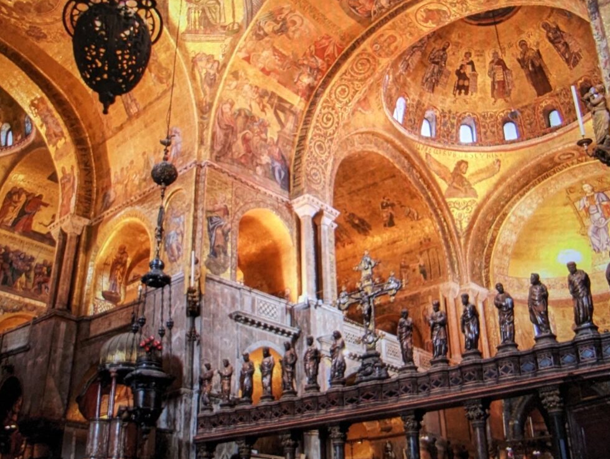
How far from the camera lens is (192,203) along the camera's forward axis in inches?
539

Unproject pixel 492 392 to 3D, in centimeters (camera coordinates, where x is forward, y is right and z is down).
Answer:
(798, 227, 197)

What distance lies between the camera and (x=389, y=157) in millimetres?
18568

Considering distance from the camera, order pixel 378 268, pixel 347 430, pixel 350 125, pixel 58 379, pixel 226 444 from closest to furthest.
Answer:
pixel 347 430 < pixel 226 444 < pixel 58 379 < pixel 350 125 < pixel 378 268

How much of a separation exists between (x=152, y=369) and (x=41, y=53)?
27.7 feet

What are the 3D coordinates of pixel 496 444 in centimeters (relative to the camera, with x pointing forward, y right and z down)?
(1632, 473, 531)

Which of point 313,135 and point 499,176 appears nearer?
point 313,135

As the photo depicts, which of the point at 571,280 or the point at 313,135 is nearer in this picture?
the point at 571,280

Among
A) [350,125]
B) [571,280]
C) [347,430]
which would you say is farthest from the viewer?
[350,125]

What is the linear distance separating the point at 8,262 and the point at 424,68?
1357cm

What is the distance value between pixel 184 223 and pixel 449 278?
28.8ft

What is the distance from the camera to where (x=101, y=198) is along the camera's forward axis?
16.4m

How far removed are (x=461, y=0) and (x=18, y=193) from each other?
13976 millimetres

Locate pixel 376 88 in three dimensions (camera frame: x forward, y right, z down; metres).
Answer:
(17.56, 1.91, -3.75)

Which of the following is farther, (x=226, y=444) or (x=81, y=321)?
(x=81, y=321)

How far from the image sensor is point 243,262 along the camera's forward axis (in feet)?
52.8

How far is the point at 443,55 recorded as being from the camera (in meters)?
19.1

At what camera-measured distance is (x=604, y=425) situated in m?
7.57

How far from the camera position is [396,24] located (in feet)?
48.9

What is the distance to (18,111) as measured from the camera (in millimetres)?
19402

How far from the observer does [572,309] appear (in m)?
19.9

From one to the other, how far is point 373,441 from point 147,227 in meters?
7.68

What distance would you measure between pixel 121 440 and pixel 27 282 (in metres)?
11.2
